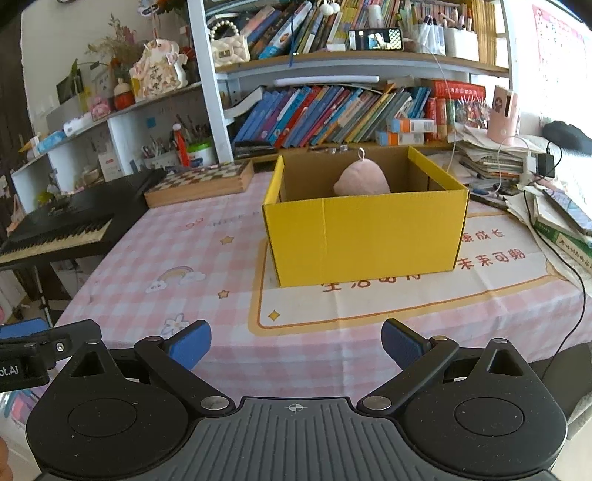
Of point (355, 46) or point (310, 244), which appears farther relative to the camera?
point (355, 46)

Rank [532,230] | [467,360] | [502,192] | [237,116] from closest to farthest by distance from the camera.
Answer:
1. [467,360]
2. [532,230]
3. [502,192]
4. [237,116]

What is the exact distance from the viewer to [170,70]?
57.8 centimetres

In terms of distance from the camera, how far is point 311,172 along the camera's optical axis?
47.2 centimetres

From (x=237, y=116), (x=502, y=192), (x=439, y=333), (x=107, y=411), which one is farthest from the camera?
(x=237, y=116)

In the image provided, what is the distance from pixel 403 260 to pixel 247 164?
0.523m

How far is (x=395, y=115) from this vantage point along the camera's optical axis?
73.8 centimetres

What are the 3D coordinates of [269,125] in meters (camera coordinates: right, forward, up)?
(-0.085, 0.770, 0.397)

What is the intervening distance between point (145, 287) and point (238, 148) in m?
0.541

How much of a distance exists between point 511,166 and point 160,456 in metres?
0.811

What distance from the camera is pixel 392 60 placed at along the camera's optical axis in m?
0.648

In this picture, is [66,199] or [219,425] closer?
[219,425]

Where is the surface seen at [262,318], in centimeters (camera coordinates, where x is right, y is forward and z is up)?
(-4.1, 31.5, -7.3)

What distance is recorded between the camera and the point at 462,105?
0.660 meters

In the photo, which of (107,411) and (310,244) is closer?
(107,411)

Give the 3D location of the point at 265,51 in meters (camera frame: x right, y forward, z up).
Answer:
(-0.092, 0.616, 0.574)

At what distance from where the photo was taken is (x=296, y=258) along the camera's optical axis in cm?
32.7

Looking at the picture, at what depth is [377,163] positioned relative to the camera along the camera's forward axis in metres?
0.456

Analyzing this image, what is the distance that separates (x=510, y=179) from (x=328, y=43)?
2.055ft

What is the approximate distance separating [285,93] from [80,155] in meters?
1.009

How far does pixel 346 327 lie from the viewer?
0.290 metres

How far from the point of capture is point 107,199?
70.2 centimetres

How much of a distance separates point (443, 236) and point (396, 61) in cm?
69.2
